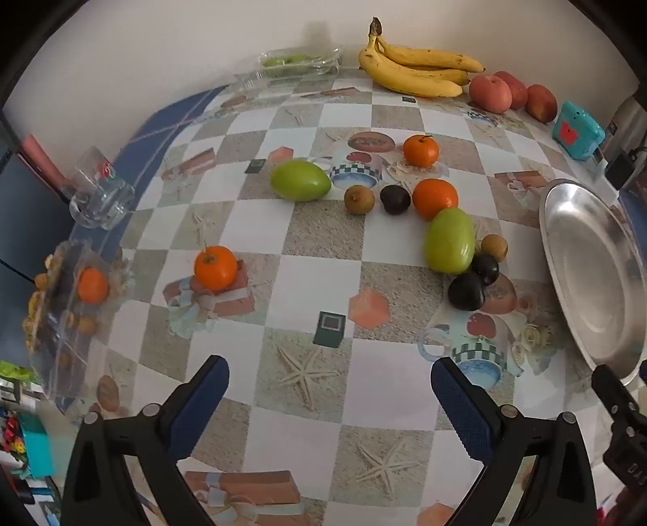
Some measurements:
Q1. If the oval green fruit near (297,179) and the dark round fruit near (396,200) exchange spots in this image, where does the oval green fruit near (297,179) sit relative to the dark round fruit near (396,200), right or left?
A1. Right

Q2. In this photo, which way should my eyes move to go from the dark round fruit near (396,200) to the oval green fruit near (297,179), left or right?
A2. Left

